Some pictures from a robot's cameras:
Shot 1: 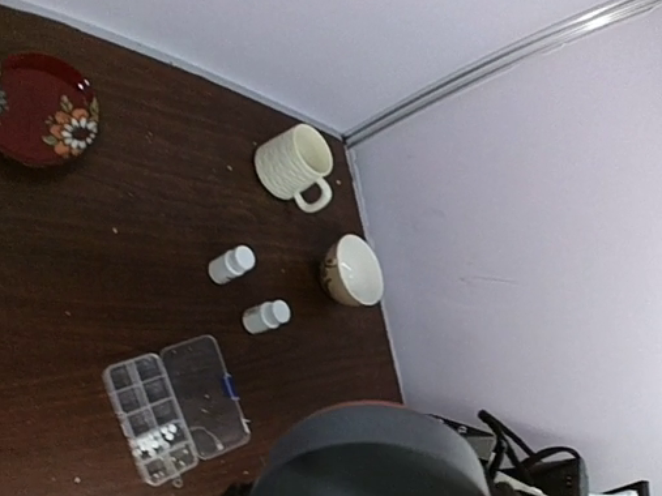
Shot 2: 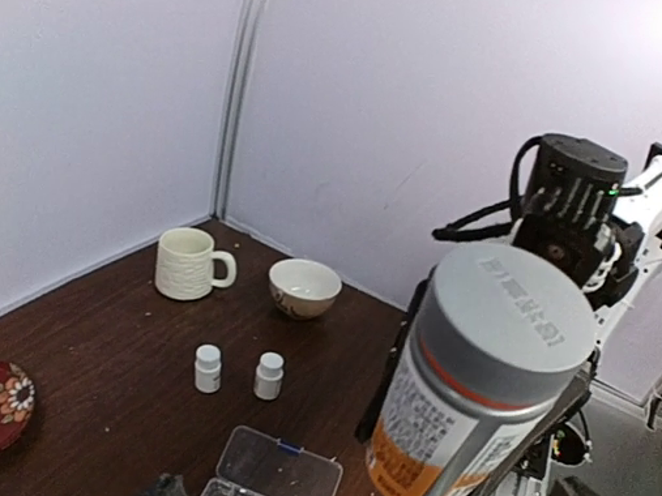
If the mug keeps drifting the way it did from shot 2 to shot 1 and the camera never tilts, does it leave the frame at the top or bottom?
top
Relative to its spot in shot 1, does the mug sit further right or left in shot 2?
left
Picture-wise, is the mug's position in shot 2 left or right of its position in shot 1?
left
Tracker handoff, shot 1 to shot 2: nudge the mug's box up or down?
down
